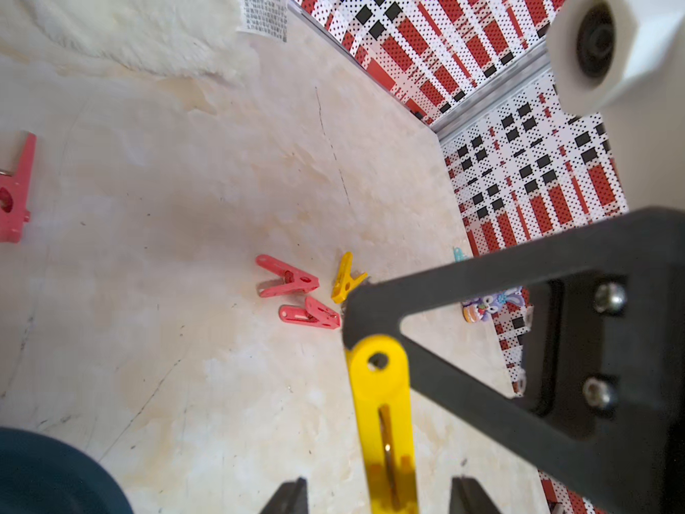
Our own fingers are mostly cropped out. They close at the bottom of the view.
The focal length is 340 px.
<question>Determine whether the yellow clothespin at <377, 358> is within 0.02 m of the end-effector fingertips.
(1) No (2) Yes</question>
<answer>(1)</answer>
